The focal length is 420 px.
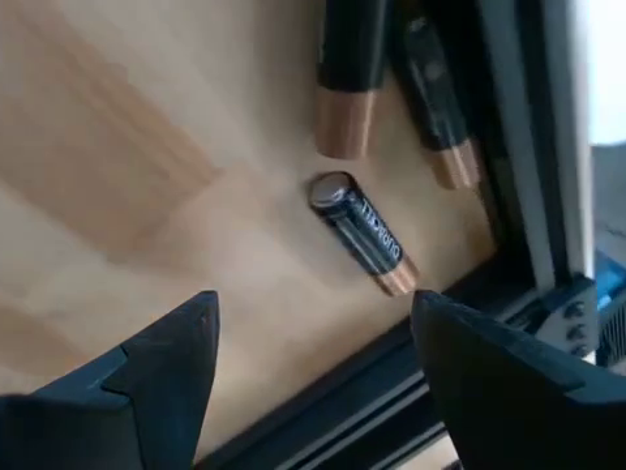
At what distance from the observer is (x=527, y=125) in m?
0.107

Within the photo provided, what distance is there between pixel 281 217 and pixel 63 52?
6.3 centimetres

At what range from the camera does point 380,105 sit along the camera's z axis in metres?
0.107

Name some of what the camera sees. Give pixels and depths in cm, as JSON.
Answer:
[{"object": "black frame rail", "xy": [404, 379], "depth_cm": 16.1}]

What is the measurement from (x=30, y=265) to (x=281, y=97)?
71 mm

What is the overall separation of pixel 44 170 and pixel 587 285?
0.178m

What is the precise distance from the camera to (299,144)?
105mm

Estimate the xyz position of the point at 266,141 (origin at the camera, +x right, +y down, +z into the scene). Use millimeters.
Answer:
(-11, -22, 101)

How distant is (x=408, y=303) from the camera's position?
163mm

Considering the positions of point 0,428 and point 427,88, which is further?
point 427,88

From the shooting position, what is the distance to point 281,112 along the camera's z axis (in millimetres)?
98

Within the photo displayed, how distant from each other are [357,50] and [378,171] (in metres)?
0.040

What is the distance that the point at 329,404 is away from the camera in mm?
165

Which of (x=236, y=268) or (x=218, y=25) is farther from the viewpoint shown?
(x=236, y=268)

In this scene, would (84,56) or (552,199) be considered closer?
(84,56)

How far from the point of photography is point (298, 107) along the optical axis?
0.099 metres

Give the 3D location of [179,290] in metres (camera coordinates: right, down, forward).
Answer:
(-0.038, 0.016, 0.116)

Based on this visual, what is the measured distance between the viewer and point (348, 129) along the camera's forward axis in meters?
0.097
